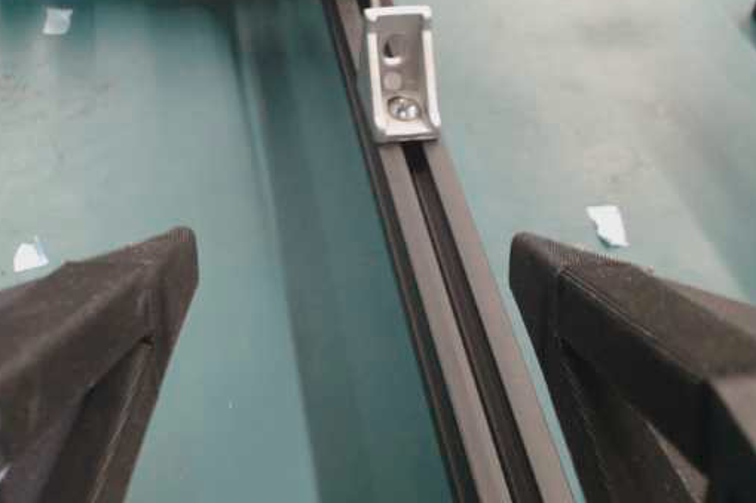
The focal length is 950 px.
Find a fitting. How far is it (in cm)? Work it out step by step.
Position in the image: (400, 68)
Edges: (392, 7), (404, 140)
Size in pixels = √((404 - 392)² + (140 - 7)²) = 134 px
True size ≈ 3.6 cm
Distance = focal length × true size / size in pixels = 950 × 3.6 / 134 = 25.5 cm
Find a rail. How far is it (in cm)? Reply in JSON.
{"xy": [435, 248], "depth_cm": 22.9}
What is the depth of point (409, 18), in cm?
25.2
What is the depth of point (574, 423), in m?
0.134
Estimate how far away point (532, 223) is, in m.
0.291
